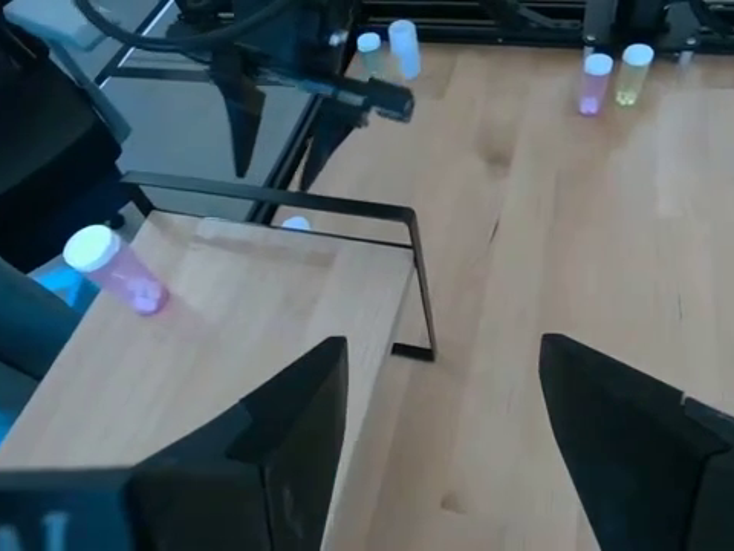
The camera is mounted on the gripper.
What's the distance from my viewpoint to pixel (396, 290)?

29.0 cm.

What's the distance from my viewpoint to pixel (288, 415)?

6.9 cm.

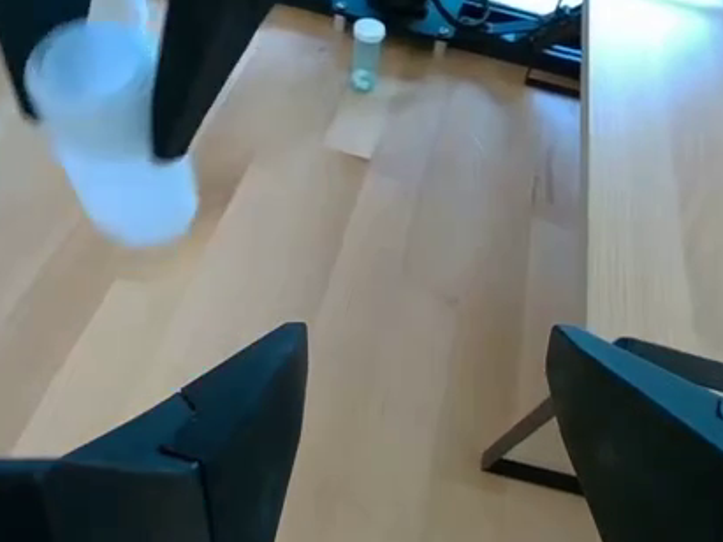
What's the distance from my viewpoint to pixel (287, 439)?

9.5 cm.

What's the distance from my viewpoint to pixel (444, 99)?

54.5 cm.

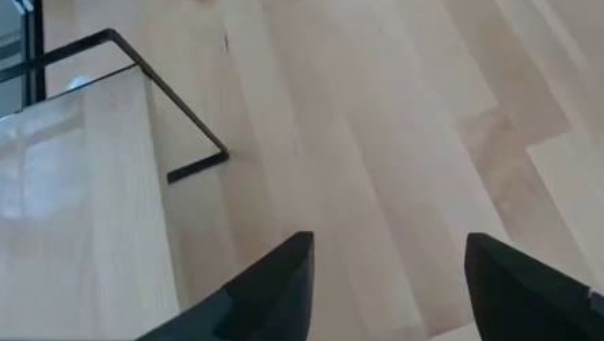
What's the distance from my viewpoint to pixel (498, 90)?

40.4 cm.

What's the distance from my viewpoint to pixel (29, 6)?

62.8 cm.

